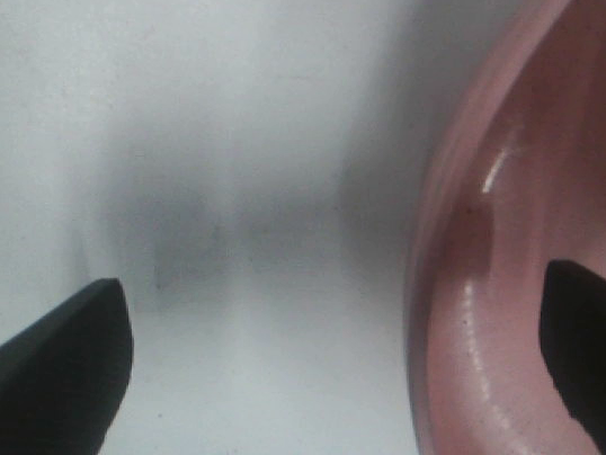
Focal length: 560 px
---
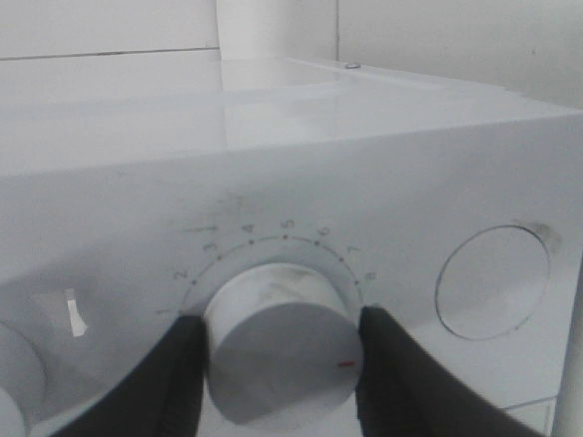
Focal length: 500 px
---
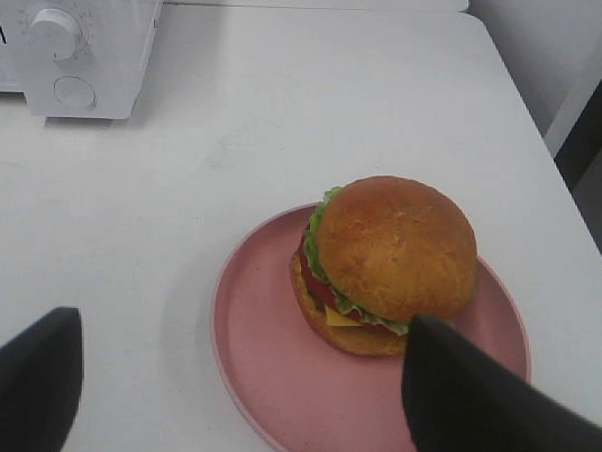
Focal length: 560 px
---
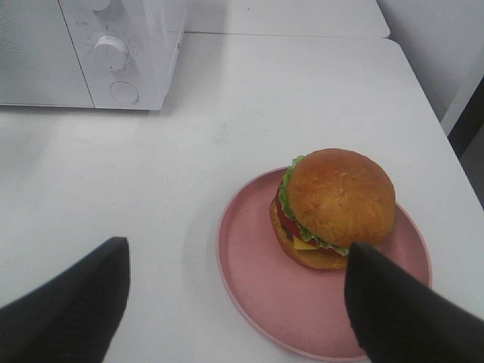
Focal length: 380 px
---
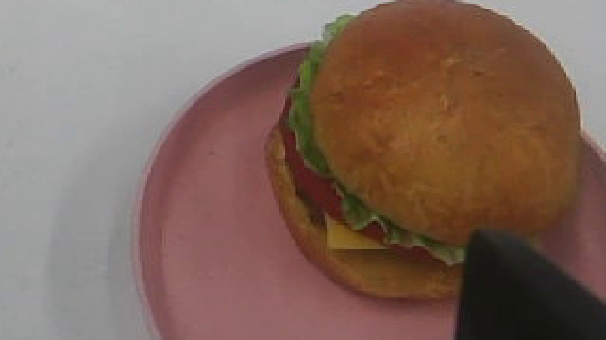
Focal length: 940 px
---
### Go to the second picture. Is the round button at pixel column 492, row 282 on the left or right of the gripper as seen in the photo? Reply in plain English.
Going by the photo, right.

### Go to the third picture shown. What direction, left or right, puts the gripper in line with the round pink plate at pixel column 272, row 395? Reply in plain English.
Right, judging by the image.

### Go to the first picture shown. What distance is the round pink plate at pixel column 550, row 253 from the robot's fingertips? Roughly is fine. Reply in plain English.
Estimated at 0.05 metres.

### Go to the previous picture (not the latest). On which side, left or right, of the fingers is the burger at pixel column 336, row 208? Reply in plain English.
From what I can see, right.

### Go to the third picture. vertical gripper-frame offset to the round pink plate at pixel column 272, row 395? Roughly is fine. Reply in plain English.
Should be 0.16 metres down.

